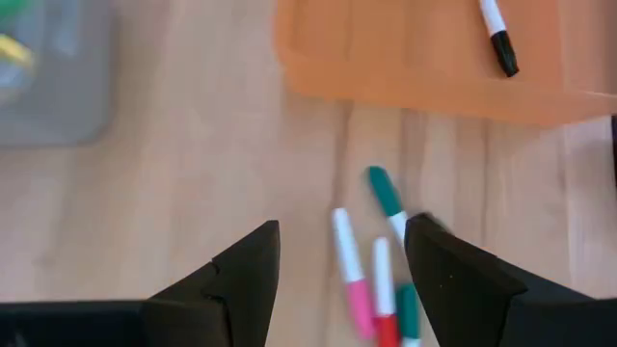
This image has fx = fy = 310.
**Question:** On which side of the teal-green cap at 384,191, right or left as the camera sees it, should a brace go so it doesn't tip when the gripper pushes it sideways? Return JSON.
**Answer:** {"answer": "right"}

**Question:** Sweeping right in the camera image, does the gripper travel away from or toward the teal-green cap at 384,191? Return JSON.
**Answer:** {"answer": "toward"}

